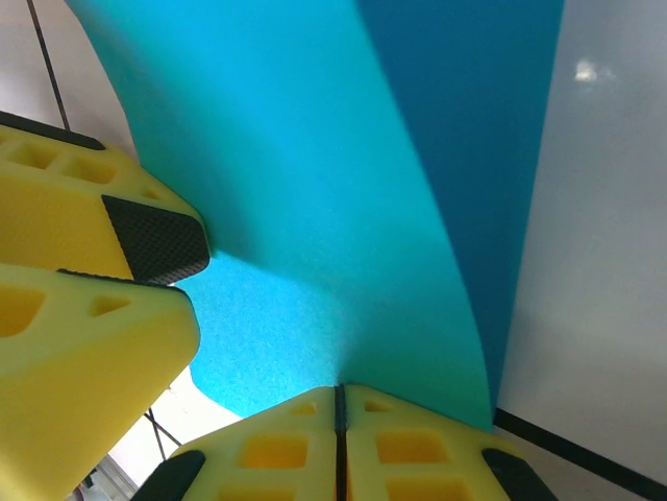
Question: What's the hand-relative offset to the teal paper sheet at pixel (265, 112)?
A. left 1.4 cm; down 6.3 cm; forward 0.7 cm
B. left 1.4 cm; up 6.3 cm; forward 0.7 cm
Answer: B

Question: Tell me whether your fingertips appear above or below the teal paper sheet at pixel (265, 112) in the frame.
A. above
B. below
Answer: B

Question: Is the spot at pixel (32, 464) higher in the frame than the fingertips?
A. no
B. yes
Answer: A

